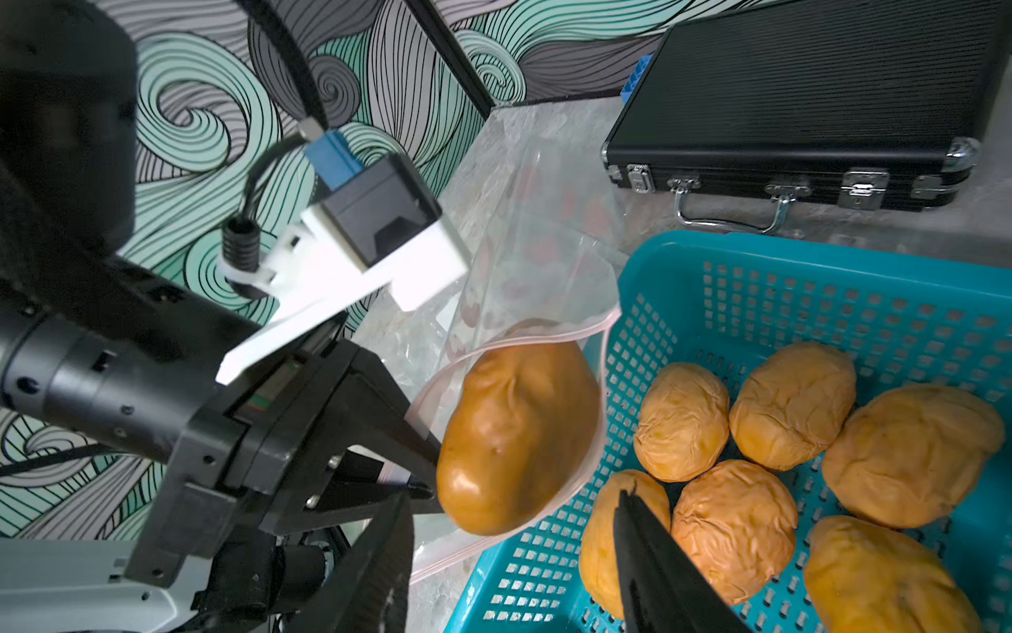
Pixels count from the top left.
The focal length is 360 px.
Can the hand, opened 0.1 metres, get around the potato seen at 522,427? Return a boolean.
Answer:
True
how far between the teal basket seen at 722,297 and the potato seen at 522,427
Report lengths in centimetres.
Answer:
Best guess: 23.9 centimetres.
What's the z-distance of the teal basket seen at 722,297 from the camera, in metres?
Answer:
Depth: 0.294 metres.
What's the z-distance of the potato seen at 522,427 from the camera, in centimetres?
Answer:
13.2 centimetres, roughly.
